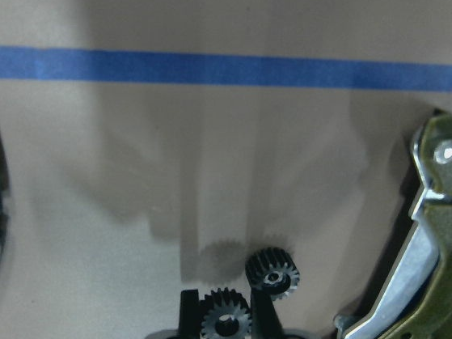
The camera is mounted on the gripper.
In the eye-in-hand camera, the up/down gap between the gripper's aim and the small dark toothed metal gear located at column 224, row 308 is 0.3 inches up.
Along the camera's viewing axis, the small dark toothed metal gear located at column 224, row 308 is 5.9 inches out.
